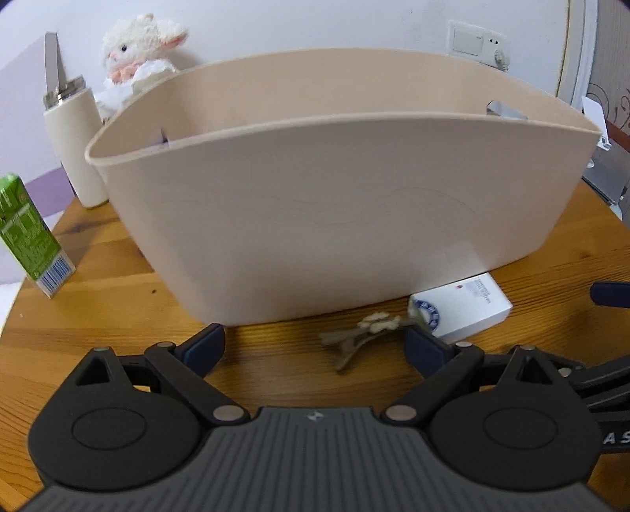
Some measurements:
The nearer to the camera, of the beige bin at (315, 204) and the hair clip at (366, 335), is the beige bin.
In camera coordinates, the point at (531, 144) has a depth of 92 mm.
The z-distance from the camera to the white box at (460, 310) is 149 mm.
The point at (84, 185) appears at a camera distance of 250 mm.
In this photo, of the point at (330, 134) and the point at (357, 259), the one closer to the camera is the point at (330, 134).
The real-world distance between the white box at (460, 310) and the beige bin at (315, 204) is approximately 108 mm.
